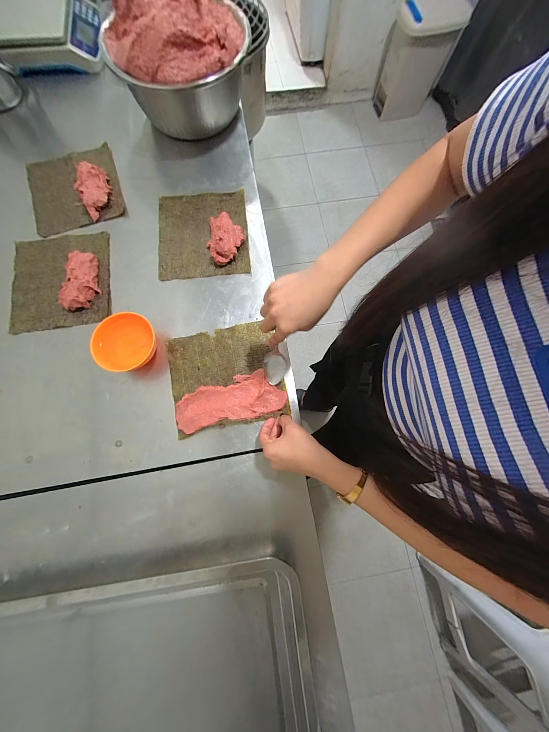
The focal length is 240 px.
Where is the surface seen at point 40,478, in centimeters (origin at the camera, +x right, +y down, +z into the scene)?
(-38.6, 18.6, 40.0)

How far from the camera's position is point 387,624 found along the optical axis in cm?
102.5

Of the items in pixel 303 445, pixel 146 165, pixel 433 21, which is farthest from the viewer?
pixel 433 21

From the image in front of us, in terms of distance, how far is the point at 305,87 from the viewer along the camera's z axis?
164.4 centimetres

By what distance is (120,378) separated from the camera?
0.445 meters

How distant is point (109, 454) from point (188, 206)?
519mm

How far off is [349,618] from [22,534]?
4.026 feet

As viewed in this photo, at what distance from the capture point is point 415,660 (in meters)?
0.996

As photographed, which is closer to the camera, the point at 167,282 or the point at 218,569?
the point at 218,569

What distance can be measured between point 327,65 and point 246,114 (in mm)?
926

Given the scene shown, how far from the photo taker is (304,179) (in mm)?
1594

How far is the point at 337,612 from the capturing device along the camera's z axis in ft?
3.284

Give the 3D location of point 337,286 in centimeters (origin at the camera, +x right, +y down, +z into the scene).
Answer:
(7.7, -9.8, 29.9)

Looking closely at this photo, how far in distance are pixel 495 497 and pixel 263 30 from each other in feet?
5.190

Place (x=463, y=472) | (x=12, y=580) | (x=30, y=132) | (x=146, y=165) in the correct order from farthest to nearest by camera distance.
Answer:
(x=30, y=132) → (x=146, y=165) → (x=12, y=580) → (x=463, y=472)

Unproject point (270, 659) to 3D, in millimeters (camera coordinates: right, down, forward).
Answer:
(-6, 470, 388)

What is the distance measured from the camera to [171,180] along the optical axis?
1.814 ft

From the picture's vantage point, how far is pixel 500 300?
5.62 inches

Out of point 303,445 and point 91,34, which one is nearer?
point 303,445

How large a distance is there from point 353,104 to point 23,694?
2.794 metres

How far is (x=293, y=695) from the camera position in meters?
0.363

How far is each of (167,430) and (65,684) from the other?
1.219ft

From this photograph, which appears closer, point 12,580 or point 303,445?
point 303,445
